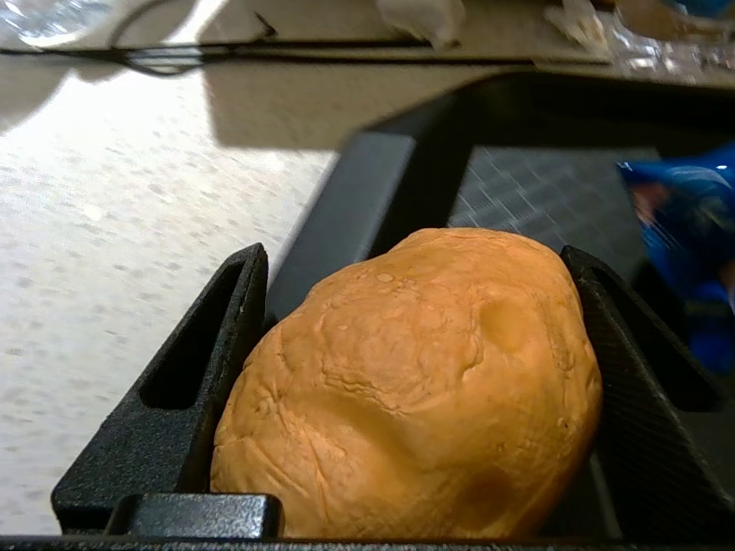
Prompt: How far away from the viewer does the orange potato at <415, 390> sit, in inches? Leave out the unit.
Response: 2.7

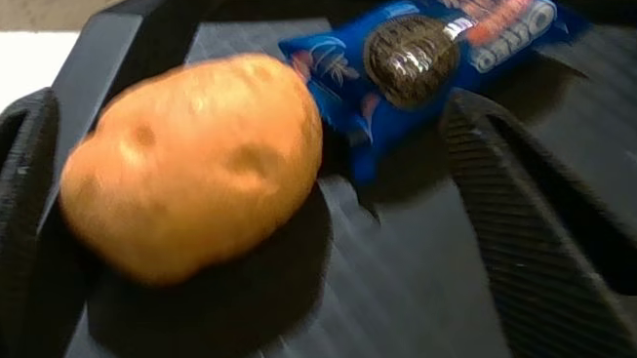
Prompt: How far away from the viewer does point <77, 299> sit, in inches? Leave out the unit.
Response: 8.1

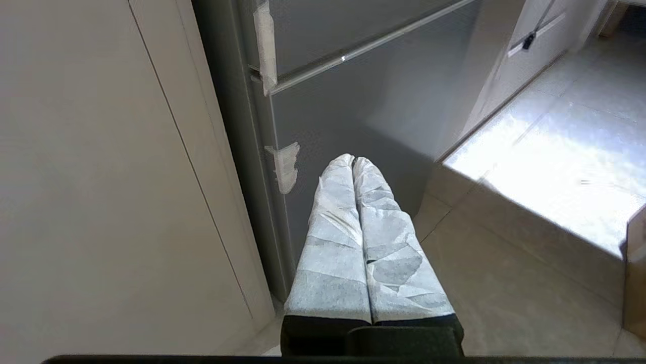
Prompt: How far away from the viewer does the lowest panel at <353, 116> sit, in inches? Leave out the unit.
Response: 22.1

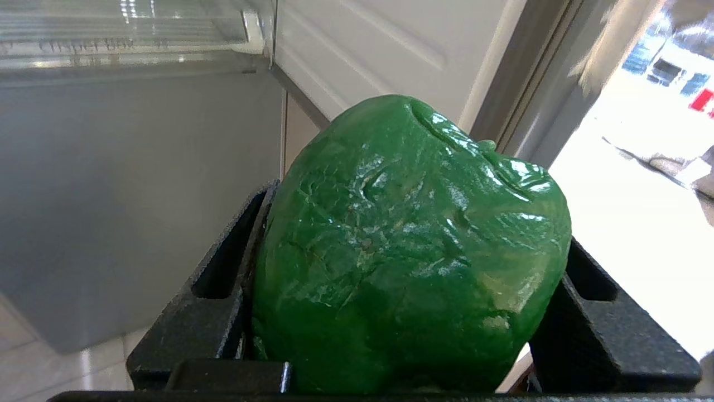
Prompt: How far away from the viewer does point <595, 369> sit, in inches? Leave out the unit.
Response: 2.7

